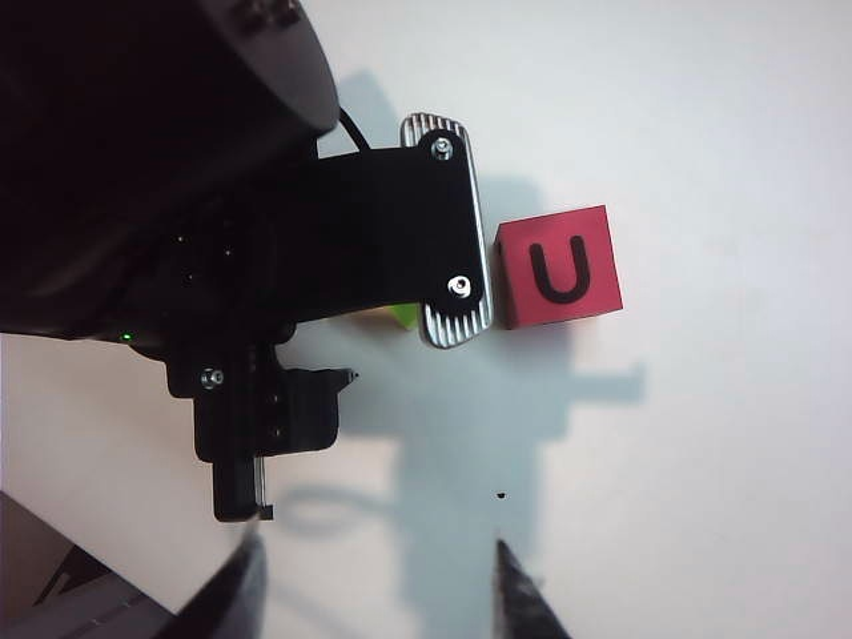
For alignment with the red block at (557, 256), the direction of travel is right.
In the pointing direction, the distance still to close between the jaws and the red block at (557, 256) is 20 cm.
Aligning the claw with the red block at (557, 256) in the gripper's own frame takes 6 cm to the right and 4 cm down.
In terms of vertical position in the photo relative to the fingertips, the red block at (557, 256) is further up.
